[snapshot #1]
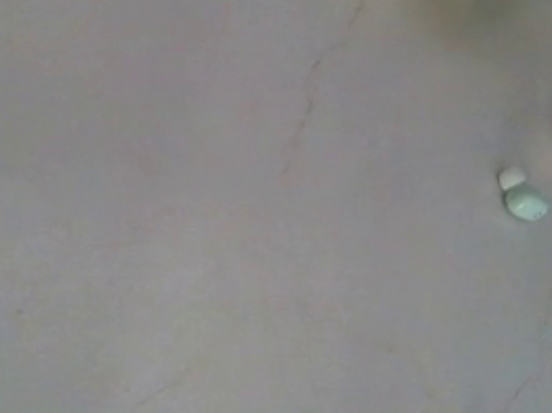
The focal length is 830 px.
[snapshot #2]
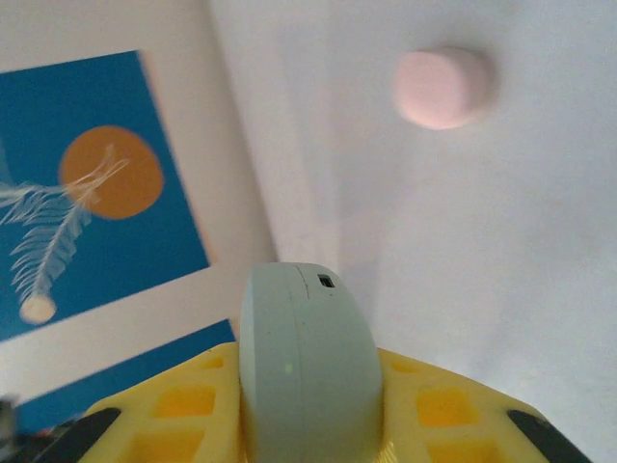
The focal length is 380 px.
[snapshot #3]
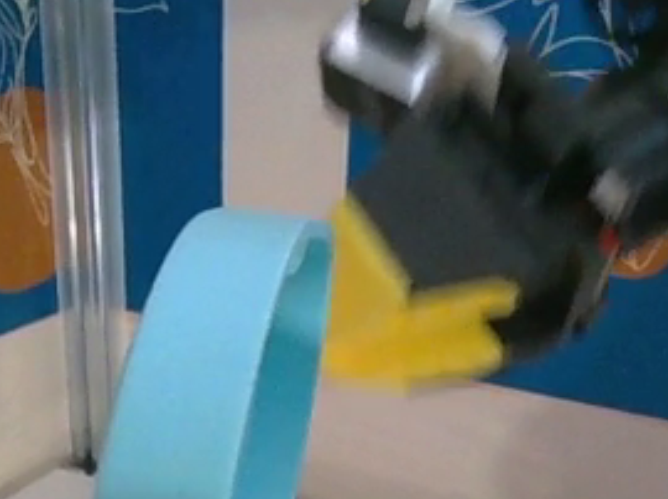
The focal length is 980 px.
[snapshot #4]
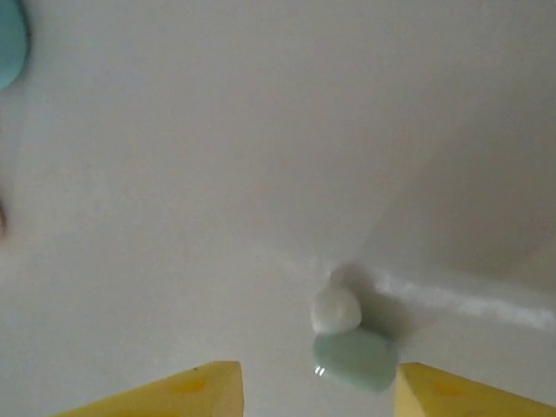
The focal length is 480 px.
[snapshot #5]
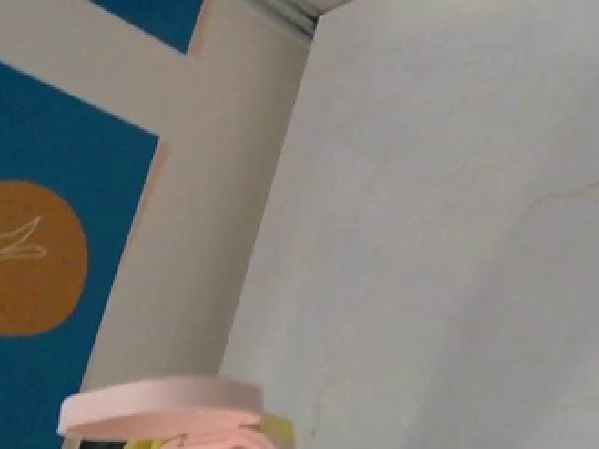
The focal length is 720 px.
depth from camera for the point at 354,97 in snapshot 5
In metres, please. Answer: about 0.810 m
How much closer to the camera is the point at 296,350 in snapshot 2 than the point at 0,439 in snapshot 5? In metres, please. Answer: 0.670 m
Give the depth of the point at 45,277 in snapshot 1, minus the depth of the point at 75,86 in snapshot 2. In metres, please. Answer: -0.378 m
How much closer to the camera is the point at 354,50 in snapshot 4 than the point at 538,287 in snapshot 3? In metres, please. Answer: 0.174 m
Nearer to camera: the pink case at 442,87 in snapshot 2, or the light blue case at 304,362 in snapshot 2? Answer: the light blue case
